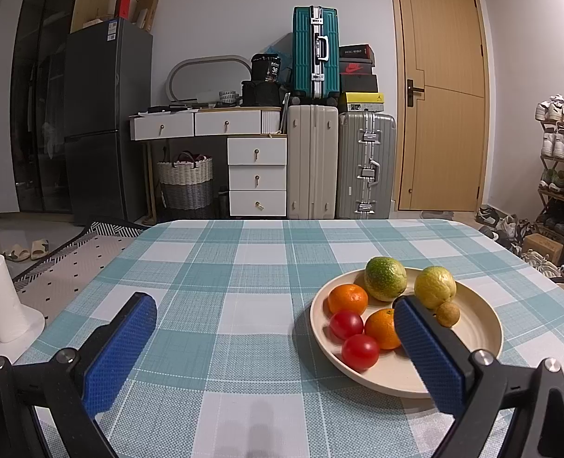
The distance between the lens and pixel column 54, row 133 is 69.4 in.
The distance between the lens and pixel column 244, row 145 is 70.9 in.
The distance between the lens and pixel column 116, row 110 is 62.8 in.
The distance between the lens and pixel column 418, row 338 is 3.4 in.
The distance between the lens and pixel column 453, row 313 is 10.8 in.
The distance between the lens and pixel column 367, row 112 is 68.1 in.
